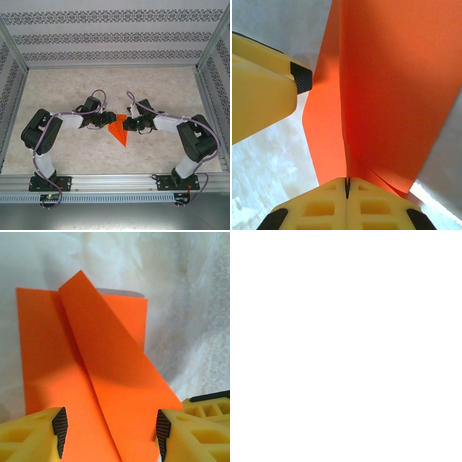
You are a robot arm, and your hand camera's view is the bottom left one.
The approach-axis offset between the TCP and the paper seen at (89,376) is 2.5 centimeters.
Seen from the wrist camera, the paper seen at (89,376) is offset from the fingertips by 1.3 centimeters to the left.
